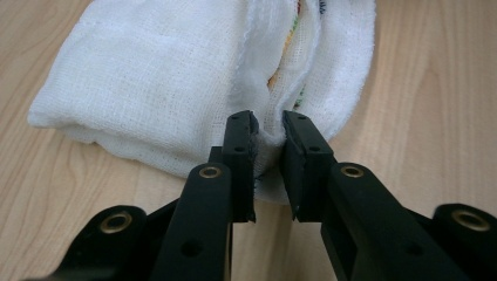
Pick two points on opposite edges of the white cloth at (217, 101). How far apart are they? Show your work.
Actual span ~ 13.6 cm
Edge pixels: (34, 101), (356, 101)
Apparent span = 356 - 34 = 322 px
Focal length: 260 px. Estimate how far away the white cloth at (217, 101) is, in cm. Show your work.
Distance = focal length * actual span / apparent span = 260 * 13.6 / 322 = 11.0 cm
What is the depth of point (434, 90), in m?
0.120
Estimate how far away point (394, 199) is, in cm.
6.1
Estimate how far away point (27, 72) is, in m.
0.153
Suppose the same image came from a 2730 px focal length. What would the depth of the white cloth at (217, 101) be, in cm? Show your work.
Distance = focal length * actual span / apparent span = 2730 * 13.6 / 322 = 115.3 cm
